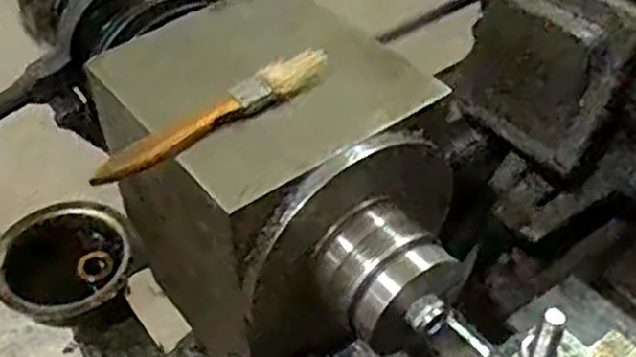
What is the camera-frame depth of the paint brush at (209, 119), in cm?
41.9
